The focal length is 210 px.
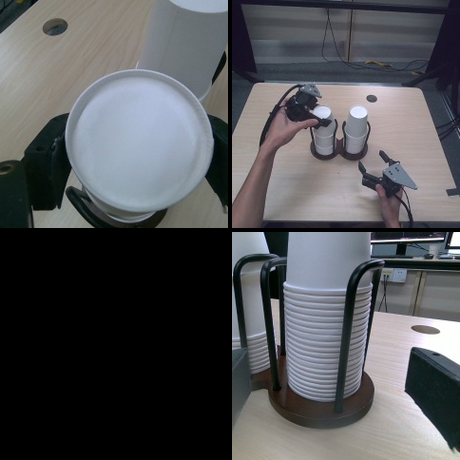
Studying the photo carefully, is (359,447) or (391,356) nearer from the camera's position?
(359,447)

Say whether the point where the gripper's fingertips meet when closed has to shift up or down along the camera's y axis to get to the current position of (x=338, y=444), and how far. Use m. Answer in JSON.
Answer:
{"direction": "down", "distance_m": 0.069}

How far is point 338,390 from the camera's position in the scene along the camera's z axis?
0.537 ft

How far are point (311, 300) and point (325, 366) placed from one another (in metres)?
0.055

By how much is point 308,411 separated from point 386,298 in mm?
1613

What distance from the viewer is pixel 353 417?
0.178m

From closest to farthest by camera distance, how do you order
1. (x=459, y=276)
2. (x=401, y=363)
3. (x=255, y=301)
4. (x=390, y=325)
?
1. (x=255, y=301)
2. (x=401, y=363)
3. (x=390, y=325)
4. (x=459, y=276)

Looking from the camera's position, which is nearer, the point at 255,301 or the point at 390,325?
the point at 255,301

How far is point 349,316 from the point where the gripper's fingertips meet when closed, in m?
0.039

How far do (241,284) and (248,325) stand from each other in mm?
42

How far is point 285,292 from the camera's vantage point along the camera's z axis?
15.9 cm

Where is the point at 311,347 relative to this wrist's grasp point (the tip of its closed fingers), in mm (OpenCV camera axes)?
(-17, -5, 49)

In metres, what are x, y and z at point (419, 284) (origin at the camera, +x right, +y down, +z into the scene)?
(0.512, -0.436, 1.570)

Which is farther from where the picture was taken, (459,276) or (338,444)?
(459,276)

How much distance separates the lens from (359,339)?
0.176m

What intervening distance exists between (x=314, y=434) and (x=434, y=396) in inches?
4.77

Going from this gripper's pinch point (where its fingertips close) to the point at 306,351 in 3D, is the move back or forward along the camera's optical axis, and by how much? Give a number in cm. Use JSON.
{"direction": "forward", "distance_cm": 5.2}

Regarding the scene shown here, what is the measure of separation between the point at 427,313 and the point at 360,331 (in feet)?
5.133

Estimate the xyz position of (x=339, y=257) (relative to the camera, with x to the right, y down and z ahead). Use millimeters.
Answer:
(-4, -60, 140)

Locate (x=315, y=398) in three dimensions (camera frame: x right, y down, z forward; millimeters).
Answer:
(-28, 47, 182)

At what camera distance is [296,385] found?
0.606ft

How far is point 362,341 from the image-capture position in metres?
0.182

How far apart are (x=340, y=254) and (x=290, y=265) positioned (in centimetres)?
3.9

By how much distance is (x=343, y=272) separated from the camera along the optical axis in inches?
5.69

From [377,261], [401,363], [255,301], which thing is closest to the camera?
[377,261]

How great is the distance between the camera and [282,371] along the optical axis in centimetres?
22.4

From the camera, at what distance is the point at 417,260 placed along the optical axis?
4.719 feet
